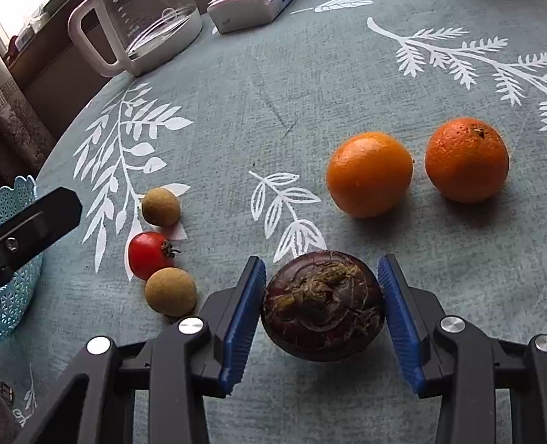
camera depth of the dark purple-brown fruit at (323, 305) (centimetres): 10.1
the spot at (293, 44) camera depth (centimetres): 27.5
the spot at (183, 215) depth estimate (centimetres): 21.1
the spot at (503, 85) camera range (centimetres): 15.3
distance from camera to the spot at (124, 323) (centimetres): 17.8
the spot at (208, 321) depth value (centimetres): 9.0
